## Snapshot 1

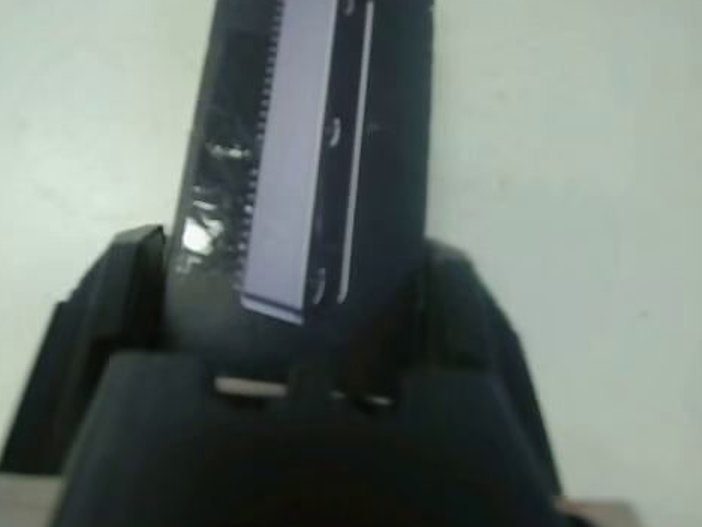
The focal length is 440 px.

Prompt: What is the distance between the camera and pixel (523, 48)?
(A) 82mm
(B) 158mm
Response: B

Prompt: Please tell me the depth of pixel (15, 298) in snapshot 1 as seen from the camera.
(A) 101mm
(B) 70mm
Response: A

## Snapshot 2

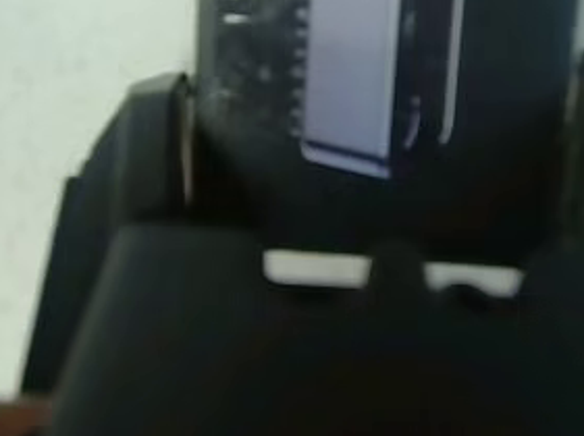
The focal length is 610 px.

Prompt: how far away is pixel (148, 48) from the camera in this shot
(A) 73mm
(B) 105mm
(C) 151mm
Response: B

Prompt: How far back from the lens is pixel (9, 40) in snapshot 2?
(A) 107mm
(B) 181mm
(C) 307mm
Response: A

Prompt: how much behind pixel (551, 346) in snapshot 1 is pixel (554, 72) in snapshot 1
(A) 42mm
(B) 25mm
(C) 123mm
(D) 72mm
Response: B

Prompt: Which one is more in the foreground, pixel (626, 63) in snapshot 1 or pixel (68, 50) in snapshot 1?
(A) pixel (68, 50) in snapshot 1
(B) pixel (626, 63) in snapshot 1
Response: A

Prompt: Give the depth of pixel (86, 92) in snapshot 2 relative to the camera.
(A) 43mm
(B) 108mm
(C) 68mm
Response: B

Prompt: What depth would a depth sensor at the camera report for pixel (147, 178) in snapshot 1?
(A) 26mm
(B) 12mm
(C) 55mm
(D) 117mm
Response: D

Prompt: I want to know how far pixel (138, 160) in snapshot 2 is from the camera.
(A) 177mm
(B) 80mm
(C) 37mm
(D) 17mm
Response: B

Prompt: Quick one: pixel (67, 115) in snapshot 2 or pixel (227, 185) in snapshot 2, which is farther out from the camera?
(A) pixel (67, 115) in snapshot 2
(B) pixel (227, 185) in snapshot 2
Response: A

